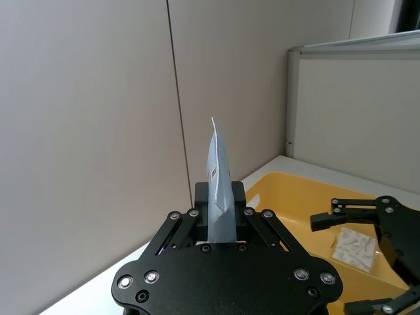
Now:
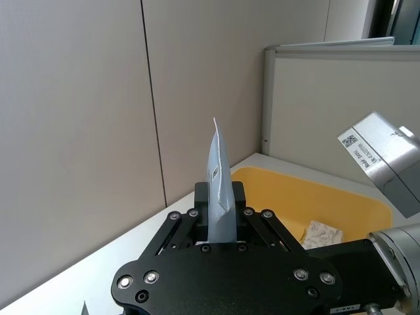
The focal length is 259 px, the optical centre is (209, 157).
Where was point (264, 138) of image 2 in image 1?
[289, 140]
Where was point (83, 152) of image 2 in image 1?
[113, 159]
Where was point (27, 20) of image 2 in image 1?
[64, 33]
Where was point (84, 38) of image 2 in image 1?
[115, 48]
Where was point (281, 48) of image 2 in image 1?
[305, 49]
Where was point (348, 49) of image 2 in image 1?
[379, 48]
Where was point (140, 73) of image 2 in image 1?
[167, 80]
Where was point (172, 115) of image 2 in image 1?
[198, 120]
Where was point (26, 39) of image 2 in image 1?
[63, 52]
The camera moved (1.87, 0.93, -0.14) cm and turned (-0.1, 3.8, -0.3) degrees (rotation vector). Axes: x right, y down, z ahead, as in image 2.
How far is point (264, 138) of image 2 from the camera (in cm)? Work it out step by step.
Same point in image 1: (289, 140)
Lens distortion: small
Without the rotation = (289, 140) rotated by (0.1, -3.8, 0.3) degrees = (271, 140)
Parallax in x = 271 - 264 = 7 px, too small to triangulate
Estimated depth ≈ 91.7 cm
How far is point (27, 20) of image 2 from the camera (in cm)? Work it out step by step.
Same point in image 1: (64, 33)
Lens distortion: small
Without the rotation = (64, 33) rotated by (0.1, -3.8, 0.3) degrees = (41, 27)
Parallax in x = 41 - 27 = 14 px
Pixels from centre = 41 - 209 = -168 px
Depth = (focal length · move right - pixels from centre · move ahead) / parallax = (259 · 1.87 - (-168) · (-0.14)) / 14 = (484.33 - 23.52) / 14 = 460.81 / 14 = 32.9 cm
